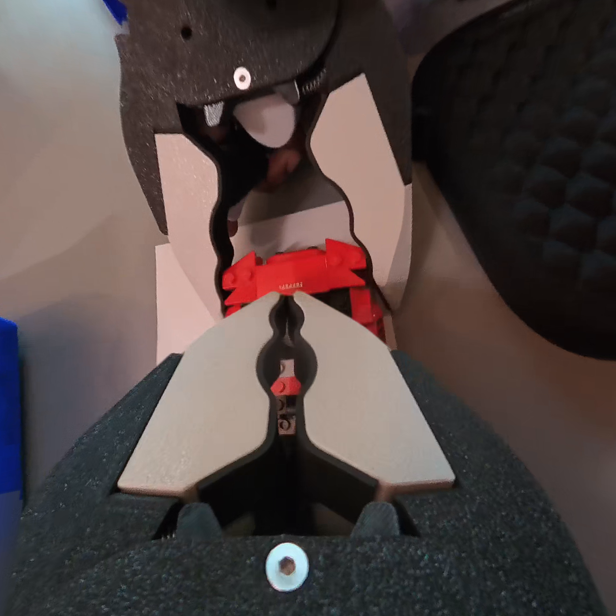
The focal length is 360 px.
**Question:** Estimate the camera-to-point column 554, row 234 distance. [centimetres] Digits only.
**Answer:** 15.0

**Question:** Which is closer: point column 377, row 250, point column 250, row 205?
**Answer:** point column 377, row 250

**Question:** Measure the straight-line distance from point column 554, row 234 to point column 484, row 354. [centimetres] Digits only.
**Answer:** 5.6

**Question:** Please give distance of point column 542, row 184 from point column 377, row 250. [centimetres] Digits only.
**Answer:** 7.7

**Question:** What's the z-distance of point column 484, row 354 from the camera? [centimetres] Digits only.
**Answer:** 15.9

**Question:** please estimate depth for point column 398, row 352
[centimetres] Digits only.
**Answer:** 9.7

